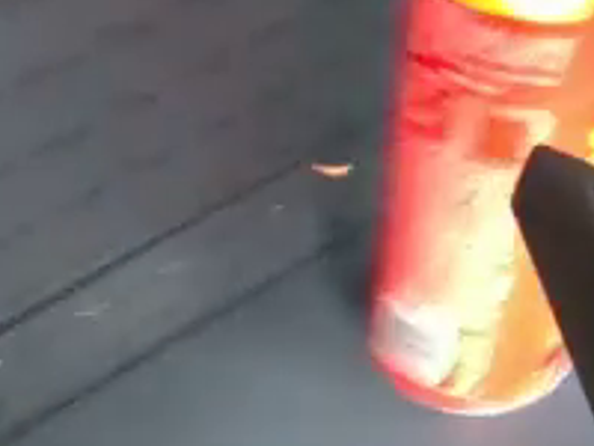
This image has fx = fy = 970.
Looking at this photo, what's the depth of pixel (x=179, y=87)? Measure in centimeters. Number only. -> 30.9
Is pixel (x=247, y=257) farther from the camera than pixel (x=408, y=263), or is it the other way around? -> pixel (x=247, y=257)
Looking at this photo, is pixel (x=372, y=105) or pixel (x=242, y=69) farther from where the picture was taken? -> pixel (x=372, y=105)
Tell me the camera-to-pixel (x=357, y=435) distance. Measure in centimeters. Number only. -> 32.7
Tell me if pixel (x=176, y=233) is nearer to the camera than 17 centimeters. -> nope
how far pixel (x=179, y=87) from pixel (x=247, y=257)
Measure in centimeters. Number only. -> 8.0
